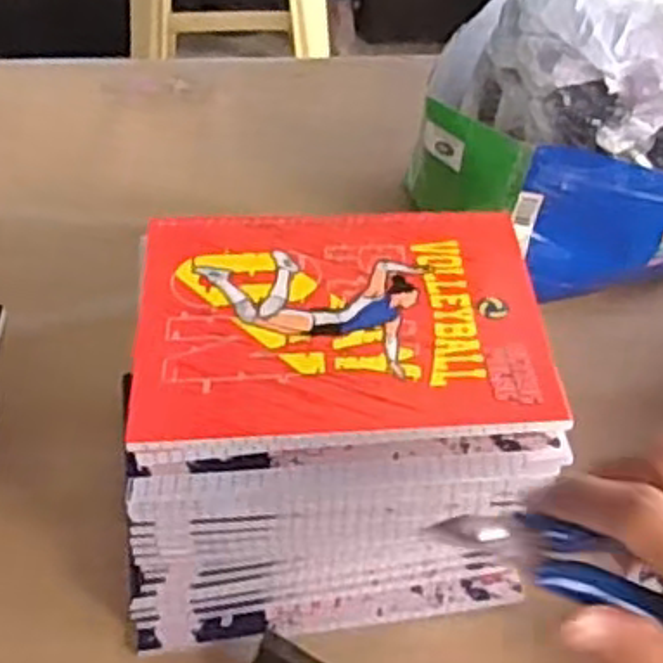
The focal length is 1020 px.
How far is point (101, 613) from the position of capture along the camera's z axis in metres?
0.542

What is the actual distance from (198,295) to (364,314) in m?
0.084

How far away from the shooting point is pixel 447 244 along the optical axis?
544mm

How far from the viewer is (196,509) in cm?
48.4

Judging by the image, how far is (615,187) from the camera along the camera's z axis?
0.602 m

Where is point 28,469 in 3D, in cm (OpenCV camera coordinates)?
(-17.9, 8.1, 62.9)

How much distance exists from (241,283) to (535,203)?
0.211 m

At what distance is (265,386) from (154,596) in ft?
0.413

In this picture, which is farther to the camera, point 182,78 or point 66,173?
point 182,78

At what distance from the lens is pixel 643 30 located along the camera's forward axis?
53.4cm

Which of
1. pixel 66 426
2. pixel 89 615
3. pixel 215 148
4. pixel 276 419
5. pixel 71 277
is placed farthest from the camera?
pixel 215 148

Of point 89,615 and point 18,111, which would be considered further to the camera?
point 18,111

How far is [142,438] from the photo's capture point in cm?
46.0

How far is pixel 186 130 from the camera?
848 millimetres

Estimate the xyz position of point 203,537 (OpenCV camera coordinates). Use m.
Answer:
(-0.060, 0.096, 0.499)

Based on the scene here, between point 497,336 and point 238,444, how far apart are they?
0.445ft

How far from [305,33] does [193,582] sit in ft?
5.895

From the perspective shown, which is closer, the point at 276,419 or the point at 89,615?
the point at 276,419

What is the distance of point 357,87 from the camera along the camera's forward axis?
882mm

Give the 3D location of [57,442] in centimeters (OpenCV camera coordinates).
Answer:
(-17.0, 6.8, 65.6)

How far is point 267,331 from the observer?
19.67 inches

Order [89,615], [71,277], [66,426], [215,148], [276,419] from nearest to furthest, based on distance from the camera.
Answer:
1. [276,419]
2. [89,615]
3. [66,426]
4. [71,277]
5. [215,148]

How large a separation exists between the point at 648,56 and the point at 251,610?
1.177ft
